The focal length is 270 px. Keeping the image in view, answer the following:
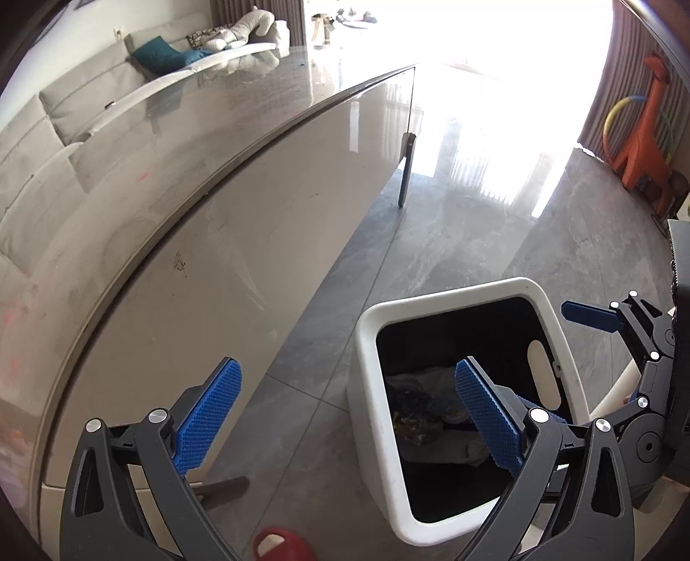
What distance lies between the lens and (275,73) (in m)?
0.28

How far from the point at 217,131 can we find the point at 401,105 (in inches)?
14.27

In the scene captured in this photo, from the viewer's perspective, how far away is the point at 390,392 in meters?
0.38

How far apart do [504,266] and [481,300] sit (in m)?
0.47

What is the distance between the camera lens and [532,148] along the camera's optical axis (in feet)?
3.52

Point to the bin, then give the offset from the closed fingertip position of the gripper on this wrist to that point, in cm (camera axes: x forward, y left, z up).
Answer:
(453, 298), offset (9.5, -9.7, 2.6)

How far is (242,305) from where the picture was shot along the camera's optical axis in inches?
8.27

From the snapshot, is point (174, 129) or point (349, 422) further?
point (349, 422)

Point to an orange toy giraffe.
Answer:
[643, 143]

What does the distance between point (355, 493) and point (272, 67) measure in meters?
0.75

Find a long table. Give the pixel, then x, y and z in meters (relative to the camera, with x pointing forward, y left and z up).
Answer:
[242,268], at (0.192, 0.079, 0.016)

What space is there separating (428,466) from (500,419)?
13.18 inches

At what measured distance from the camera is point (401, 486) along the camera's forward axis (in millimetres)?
145

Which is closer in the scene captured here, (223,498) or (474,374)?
(474,374)

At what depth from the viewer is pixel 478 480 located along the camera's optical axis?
26.6 cm

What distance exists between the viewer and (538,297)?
0.719ft

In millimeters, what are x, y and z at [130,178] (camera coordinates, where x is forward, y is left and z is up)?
(141, 167, 85)

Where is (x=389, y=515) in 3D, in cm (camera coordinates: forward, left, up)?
(13.3, -3.0, -15.8)

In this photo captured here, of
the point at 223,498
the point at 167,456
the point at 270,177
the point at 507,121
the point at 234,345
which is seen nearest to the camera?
the point at 167,456

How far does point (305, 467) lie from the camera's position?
38.1 cm
